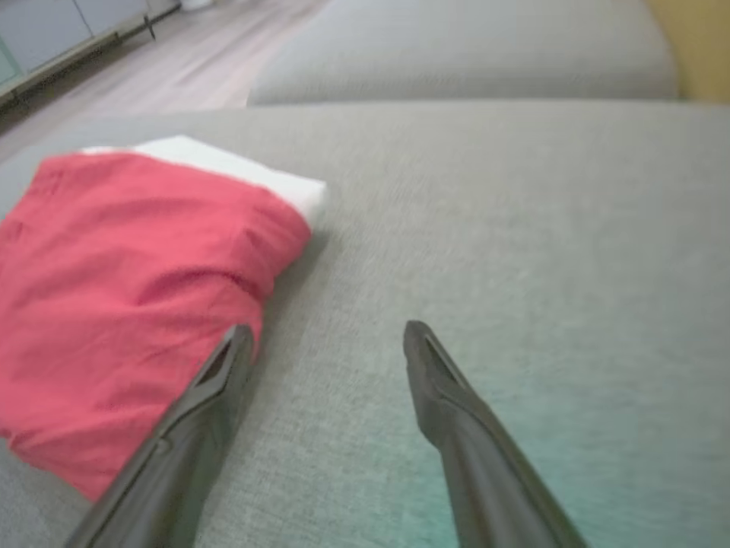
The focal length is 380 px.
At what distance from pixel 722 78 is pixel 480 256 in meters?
0.437

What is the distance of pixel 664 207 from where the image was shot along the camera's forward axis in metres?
0.173

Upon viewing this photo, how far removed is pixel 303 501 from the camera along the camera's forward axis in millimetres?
107

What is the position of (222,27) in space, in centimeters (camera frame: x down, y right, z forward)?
(-154.1, -88.9, 234.3)

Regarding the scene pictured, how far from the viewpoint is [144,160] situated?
0.183 meters

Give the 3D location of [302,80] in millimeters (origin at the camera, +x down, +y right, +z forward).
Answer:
(-252, -83, 502)

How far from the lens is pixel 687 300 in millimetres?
139

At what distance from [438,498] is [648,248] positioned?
5.00 inches

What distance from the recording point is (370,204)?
197 mm

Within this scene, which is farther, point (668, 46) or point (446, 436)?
point (668, 46)

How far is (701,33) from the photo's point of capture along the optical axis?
1.478 feet

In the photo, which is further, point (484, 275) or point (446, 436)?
point (484, 275)

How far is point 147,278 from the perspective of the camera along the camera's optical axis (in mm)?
132

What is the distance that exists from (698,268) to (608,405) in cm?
7.1

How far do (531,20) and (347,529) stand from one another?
545mm

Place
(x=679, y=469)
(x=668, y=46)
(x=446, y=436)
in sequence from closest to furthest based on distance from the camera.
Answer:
(x=446, y=436) → (x=679, y=469) → (x=668, y=46)

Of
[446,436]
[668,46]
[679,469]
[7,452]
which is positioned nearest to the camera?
[446,436]

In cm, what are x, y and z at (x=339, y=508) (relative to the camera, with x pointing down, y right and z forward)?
(6.9, -0.7, 10.5)

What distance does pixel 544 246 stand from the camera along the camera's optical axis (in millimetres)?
163

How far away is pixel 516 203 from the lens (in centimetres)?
18.4

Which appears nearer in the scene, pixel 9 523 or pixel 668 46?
pixel 9 523

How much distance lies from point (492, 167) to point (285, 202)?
0.371 ft

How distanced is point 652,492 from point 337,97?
0.495m
